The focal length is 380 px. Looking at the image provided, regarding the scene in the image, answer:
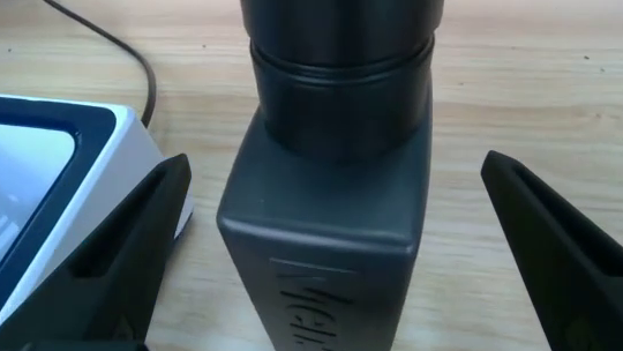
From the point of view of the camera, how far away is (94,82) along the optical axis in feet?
0.951

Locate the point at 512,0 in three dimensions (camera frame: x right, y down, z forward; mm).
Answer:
(174, -151, 327)

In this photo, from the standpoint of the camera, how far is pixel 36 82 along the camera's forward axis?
0.295 m

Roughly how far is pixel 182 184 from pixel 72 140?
0.183 ft

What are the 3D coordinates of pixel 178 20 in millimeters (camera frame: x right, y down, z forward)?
(-122, -143, 348)

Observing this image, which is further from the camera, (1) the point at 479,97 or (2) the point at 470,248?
(1) the point at 479,97

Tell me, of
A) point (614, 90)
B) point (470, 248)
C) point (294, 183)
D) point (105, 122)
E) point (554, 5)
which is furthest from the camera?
point (554, 5)

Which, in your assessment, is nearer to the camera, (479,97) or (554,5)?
(479,97)

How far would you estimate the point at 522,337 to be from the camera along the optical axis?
146mm

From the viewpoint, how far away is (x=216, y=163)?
0.727 ft

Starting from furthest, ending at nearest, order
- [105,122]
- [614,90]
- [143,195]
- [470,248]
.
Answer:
[614,90] > [470,248] > [105,122] > [143,195]

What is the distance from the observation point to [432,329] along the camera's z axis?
5.91 inches

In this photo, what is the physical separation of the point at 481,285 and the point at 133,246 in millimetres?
140

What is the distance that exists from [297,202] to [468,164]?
0.170m

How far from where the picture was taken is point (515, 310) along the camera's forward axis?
0.503ft

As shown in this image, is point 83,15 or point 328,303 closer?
point 328,303

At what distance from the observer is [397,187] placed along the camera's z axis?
63mm

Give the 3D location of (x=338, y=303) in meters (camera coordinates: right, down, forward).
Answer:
(0.005, 0.025, 0.073)

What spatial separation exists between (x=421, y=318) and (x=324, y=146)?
0.116 meters

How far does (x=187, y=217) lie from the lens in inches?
7.09

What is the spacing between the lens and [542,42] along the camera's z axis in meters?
0.283

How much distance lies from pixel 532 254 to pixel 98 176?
5.13 inches

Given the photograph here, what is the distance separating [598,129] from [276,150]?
22.9 centimetres
